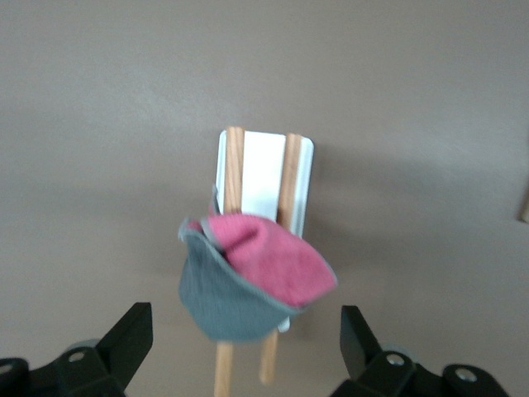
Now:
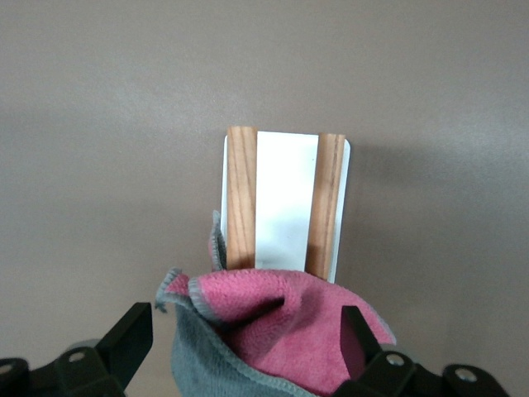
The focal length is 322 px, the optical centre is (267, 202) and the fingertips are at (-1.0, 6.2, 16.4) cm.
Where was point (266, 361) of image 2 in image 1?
[248, 276]
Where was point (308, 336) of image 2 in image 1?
[274, 265]
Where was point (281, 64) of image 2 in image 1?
[264, 82]
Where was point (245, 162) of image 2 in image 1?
[237, 150]
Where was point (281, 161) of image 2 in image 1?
[261, 153]
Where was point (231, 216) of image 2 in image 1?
[227, 184]
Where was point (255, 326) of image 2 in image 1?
[240, 249]
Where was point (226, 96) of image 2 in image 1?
[221, 104]
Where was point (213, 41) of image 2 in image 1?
[213, 63]
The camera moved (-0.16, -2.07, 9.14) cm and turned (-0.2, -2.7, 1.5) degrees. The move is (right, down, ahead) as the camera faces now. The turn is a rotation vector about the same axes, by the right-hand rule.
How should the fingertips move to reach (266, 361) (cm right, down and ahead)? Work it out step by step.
Match in image 1: (248, 276)
Lens distortion: small
With the camera's turn undone = (248, 276) rotated by (0.2, 2.7, -1.5) degrees = (265, 275)
Disparity in y = 275 - 361 = -86 px
Pixels from centre = 275 - 202 = 73 px
Depth = (focal length · move down - pixels from centre · move ahead) / disparity = (322 · (-2.07) - 73 · 9.14) / (-86) = (-666.54 - 667.22) / (-86) = -1333.76 / (-86) = 15.5 cm
Right of the camera ≈ 0.0 cm
Down from the camera ≈ 7.8 cm
Offset = (right, down, depth) - fingertips = (0.0, 7.8, 15.5) - (-1.0, 6.2, 16.4) = (1.0, 1.6, -0.9) cm
Between the fingers? maybe
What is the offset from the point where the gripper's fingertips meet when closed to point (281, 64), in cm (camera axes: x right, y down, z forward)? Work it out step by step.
Match in image 1: (264, 82)
Lens distortion: small
With the camera's turn undone = (264, 82) rotated by (0.2, 2.7, -1.5) degrees = (276, 81)
Disparity in y = 81 - 64 = 17 px
Pixels from centre = 81 - 202 = -121 px
Depth = (focal length · move down - pixels from centre · move ahead) / disparity = (322 · (-2.07) - (-121) · 9.14) / 17 = (-666.54 - (-1105.94)) / 17 = 439.4 / 17 = 25.8 cm
Right of the camera = (x - centre x) · depth / focal length = (281 - 267) · 25.8 / 322 = 1.1 cm
Down from the camera = (y - centre y) · depth / focal length = (64 - 202) · 25.8 / 322 = -11.1 cm
Offset = (right, down, depth) - fingertips = (1.1, -11.1, 25.8) - (-1.0, 6.2, 16.4) = (2.1, -17.3, 9.4) cm
Between the fingers? no
